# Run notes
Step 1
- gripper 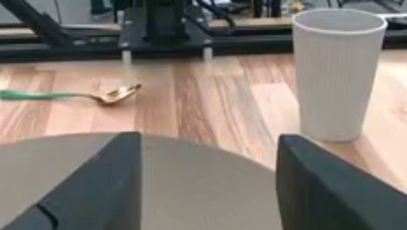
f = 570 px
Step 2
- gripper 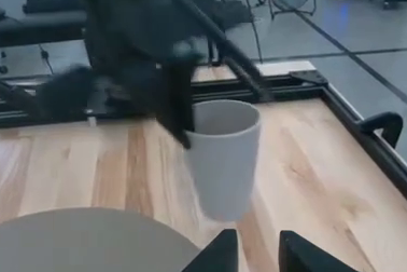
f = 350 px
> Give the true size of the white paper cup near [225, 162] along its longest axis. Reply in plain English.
13.3cm.
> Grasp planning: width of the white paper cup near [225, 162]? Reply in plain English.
That'd be about 7.0cm.
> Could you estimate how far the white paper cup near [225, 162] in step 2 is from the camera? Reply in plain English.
33.2cm or so.
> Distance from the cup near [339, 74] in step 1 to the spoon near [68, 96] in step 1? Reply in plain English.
It's about 30.3cm.
